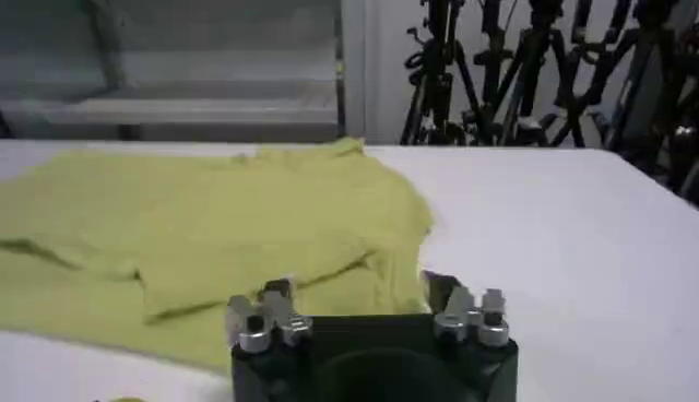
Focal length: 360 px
distance from camera to point <206, 84>? Give it in cm.
=> 128
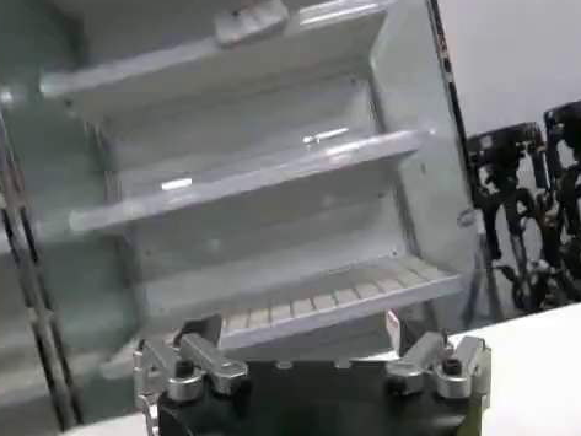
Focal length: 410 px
distance from camera to point <133, 233>? Give it in cm.
=> 131
